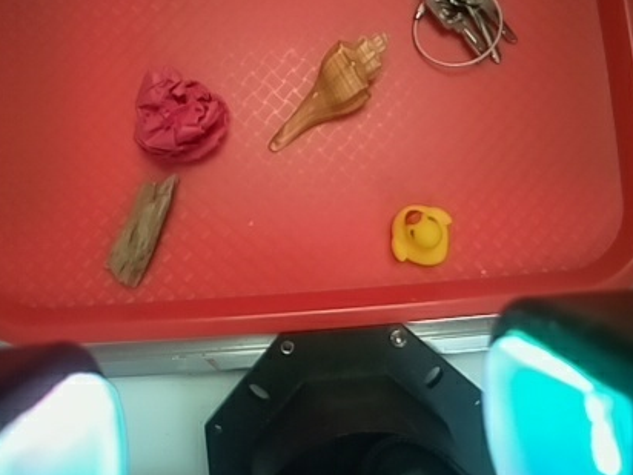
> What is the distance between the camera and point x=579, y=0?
Around 29.1 centimetres
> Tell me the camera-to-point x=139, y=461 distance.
Around 27.8 centimetres
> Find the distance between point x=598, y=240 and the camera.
Around 29.4 centimetres
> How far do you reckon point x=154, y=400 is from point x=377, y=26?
Around 24.3 centimetres
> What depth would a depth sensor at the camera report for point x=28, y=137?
Around 27.2 centimetres
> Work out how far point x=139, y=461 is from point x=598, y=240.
Around 28.8 centimetres
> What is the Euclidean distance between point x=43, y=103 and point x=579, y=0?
Around 32.2 centimetres
